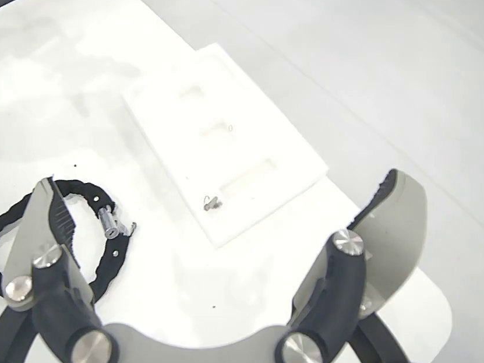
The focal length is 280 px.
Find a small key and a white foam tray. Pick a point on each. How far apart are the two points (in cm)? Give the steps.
Small key: pixel (213, 203), depth ≈ 39.3 cm
White foam tray: pixel (222, 141), depth ≈ 43.8 cm
Difference in the image plane ≈ 9.2 cm
Depth difference = 43.8 - 39.3 = 4.5 cm
Distance = √(difference in the image plane² + depth difference²) = √(9.2² + 4.5²) = 10.2 cm
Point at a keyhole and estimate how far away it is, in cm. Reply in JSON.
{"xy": [112, 232], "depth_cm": 37.6}
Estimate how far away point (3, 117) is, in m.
0.501
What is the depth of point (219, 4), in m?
1.500
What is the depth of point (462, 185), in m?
1.059
